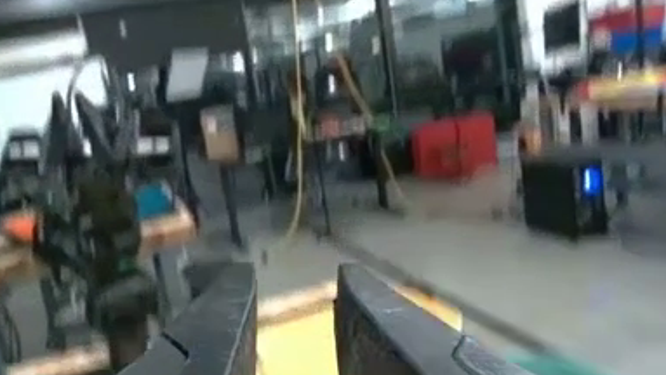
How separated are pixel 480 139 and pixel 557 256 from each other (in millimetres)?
1456

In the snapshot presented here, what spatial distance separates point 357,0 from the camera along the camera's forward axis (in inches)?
155.48

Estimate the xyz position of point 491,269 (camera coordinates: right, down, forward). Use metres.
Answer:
(0.706, 0.377, 2.682)

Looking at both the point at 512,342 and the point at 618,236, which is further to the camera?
the point at 618,236

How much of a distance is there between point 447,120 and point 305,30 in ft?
3.799

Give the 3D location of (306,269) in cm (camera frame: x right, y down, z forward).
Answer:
(-14.1, 42.1, 288.3)

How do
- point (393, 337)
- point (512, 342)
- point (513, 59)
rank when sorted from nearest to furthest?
point (393, 337)
point (512, 342)
point (513, 59)

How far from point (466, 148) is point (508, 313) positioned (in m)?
1.941

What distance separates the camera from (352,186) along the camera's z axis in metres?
3.894

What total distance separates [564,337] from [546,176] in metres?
1.152

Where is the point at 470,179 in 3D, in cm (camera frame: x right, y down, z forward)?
(95.7, -5.3, 420.3)

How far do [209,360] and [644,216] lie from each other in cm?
333.7

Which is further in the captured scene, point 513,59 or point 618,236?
point 513,59

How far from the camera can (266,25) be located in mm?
3822

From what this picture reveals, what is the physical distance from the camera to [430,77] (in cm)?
401.2

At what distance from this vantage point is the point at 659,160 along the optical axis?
107.29 inches

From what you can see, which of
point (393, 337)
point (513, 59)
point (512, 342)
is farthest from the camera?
point (513, 59)

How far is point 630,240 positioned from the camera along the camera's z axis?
2.860 m

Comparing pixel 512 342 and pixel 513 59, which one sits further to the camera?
pixel 513 59

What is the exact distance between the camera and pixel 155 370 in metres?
0.063

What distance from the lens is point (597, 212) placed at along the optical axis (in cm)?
293.3

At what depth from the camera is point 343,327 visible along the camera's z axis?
98mm

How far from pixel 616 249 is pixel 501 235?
0.533 meters
